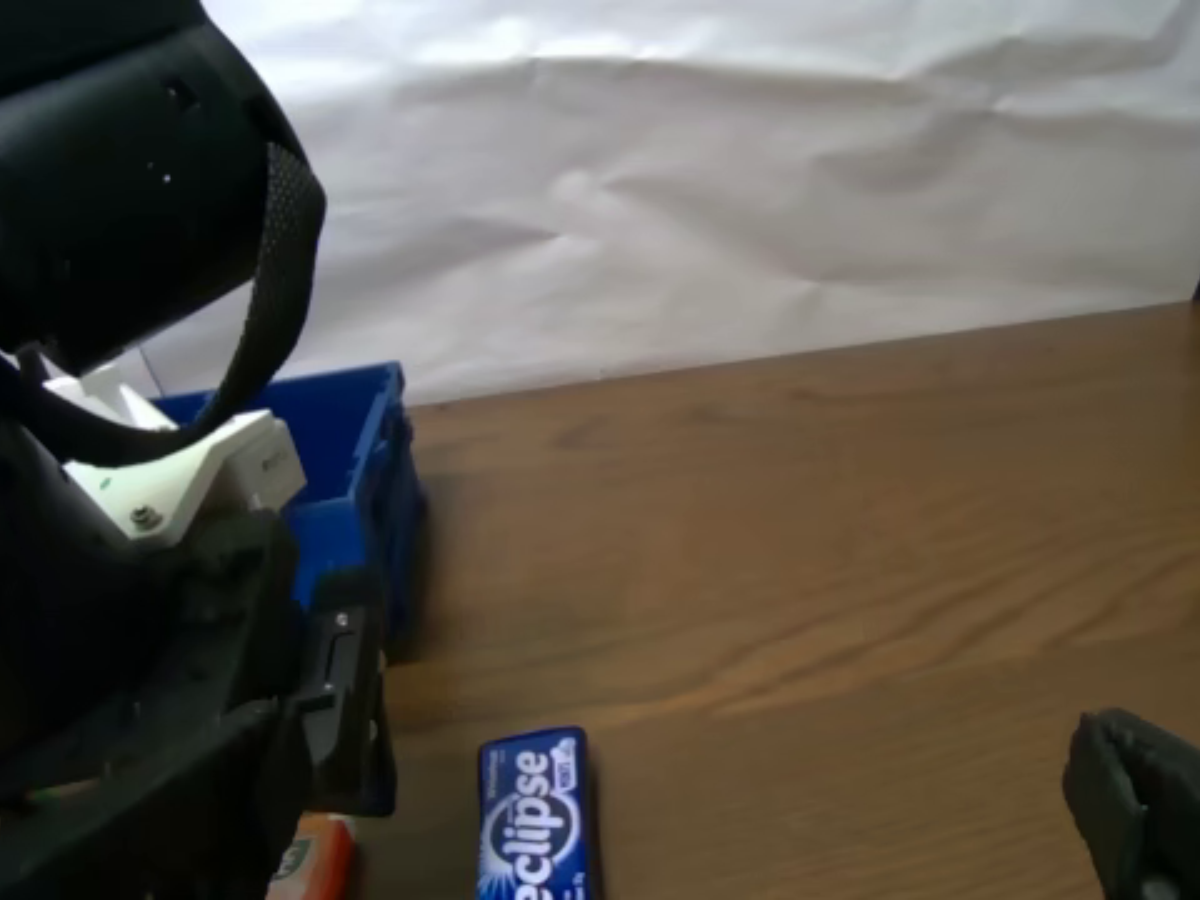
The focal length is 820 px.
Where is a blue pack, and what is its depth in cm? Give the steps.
Position in the image: (536, 836)
Opposite edges: (481, 813), (588, 813)
Size in pixels = 588 - 481 = 107 px
True size ~ 3.5 cm
Distance from the camera = focal length * true size / size in pixels = 820 * 3.5 / 107 = 26.8 cm
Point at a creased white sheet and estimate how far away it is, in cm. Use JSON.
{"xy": [653, 183], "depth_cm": 55.0}
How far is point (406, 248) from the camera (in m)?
0.544
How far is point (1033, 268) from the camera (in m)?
0.641
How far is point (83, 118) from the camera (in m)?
0.130
